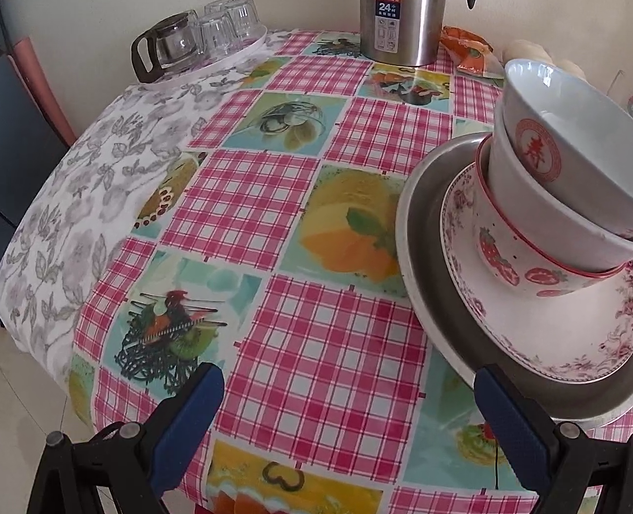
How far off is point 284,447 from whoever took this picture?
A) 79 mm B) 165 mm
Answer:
B
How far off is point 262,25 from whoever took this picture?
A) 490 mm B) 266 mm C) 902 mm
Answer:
A
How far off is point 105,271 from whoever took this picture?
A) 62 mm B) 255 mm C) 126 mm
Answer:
B
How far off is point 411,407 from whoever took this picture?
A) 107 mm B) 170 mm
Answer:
B
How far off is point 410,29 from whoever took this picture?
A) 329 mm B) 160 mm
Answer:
A
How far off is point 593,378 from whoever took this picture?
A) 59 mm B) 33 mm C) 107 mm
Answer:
C
